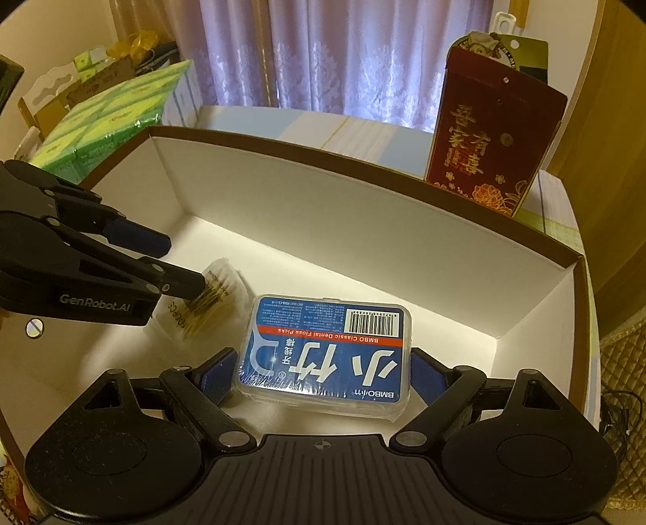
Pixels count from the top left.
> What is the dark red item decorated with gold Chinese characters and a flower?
A cardboard box
> What is the distance between the camera and the surface at (400, 165)? Roughly is fine.
335 mm
> Tell me which of the surface at (156, 357) and the blue floss pick box seen at (327, 351) sits nearer to the lens.
the blue floss pick box seen at (327, 351)
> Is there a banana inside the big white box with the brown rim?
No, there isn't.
> how far is it the surface at (493, 195) to the blue floss pick box seen at (327, 351)
Roughly is fine.
230 mm
> Need to know the nearer one: the surface at (420, 145) or the surface at (390, 373).
the surface at (390, 373)
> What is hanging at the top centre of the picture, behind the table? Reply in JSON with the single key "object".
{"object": "curtain"}
